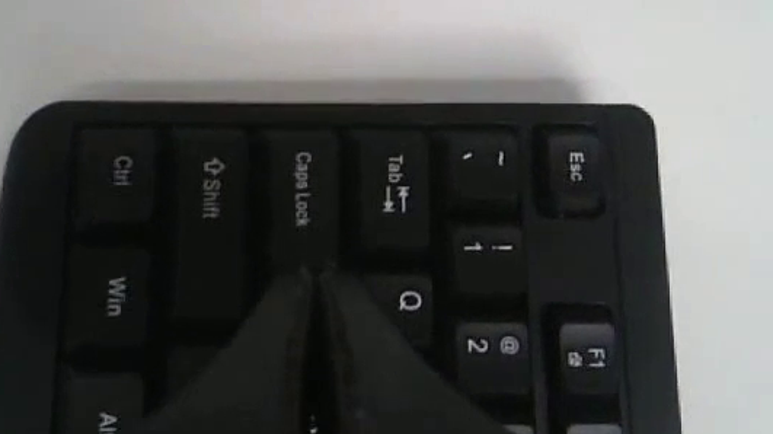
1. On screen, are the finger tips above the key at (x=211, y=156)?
No.
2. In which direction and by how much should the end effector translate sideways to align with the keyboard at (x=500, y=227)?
Should be 0.04 m to the right.
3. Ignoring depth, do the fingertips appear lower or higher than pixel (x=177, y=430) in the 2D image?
In the 2D image, the fingertips appear higher than pixel (x=177, y=430).
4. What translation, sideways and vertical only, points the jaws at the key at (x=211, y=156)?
0.02 m to the left and 0.02 m up in the tool frame.
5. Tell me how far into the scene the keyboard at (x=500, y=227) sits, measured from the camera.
Its depth is about 0.15 m.
